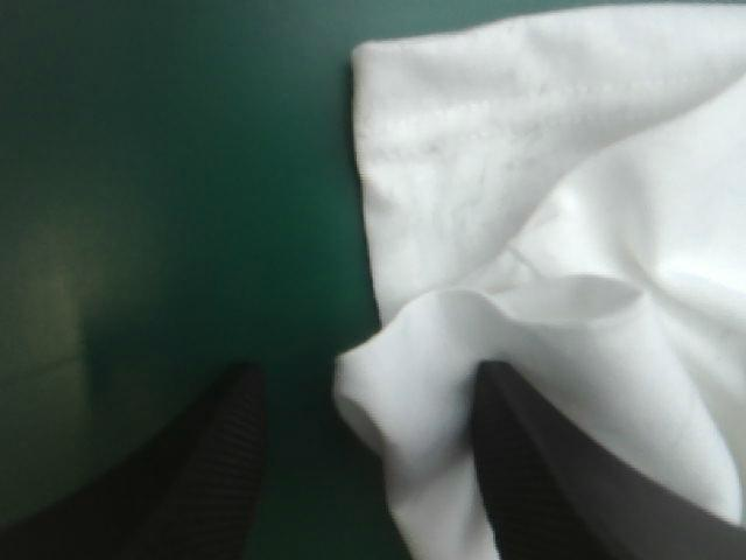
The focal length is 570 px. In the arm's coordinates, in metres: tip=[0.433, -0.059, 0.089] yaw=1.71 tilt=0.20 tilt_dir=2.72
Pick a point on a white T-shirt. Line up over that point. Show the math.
White T-shirt: at (560, 233)
Where the gripper would land: (375, 402)
Error right in the picture ~ 0.040 m
Error up in the picture ~ 0.033 m
Picture right, in the arm's axes = (cos(yaw), sin(yaw)) = (cos(1.71), sin(1.71)) = (-0.139, 0.990)
Picture up, in the arm's axes = (-sin(yaw), cos(yaw)) = (-0.990, -0.139)
Move = error right * picture right + error up * picture up = 0.040 * (-0.139, 0.990) + 0.033 * (-0.990, -0.139) = (-0.038, 0.035) m
New position = tip + move = (0.433, -0.059) + (-0.038, 0.035) = (0.395, -0.024) m
Distance to move = sqrt((-0.038)**2 + 0.035**2) = 0.052 m
Lined up to begin with (within 0.02 m)? 0.052 >= 0.02, so no
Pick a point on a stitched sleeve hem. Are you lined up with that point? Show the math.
Stitched sleeve hem: at (490, 123)
Where the gripper would land: (375, 402)
Error right in the picture ~ 0.025 m
Error up in the picture ~ 0.056 m
Picture right, in the arm's axes = (cos(yaw), sin(yaw)) = (cos(1.71), sin(1.71)) = (-0.139, 0.990)
Picture up, in the arm's axes = (-sin(yaw), cos(yaw)) = (-0.990, -0.139)
Move = error right * picture right + error up * picture up = 0.025 * (-0.139, 0.990) + 0.056 * (-0.990, -0.139) = (-0.059, 0.017) m
New position = tip + move = (0.433, -0.059) + (-0.059, 0.017) = (0.374, -0.042) m
Distance to move = sqrt((-0.059)**2 + 0.017**2) = 0.061 m
Lined up (within 0.02 m)? 0.061 >= 0.02, so no
